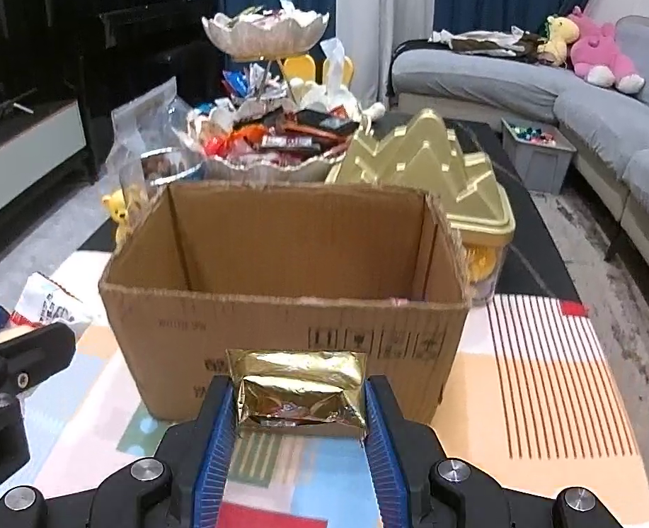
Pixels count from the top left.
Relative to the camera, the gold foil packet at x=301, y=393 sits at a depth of 11.3 centimetres.
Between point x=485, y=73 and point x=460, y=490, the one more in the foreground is point x=460, y=490.
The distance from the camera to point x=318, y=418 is 11.0 centimetres.
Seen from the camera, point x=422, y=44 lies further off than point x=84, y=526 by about 195.5 centimetres.
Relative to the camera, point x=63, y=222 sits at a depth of 144.5 centimetres.
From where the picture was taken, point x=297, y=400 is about 11.2 centimetres away.
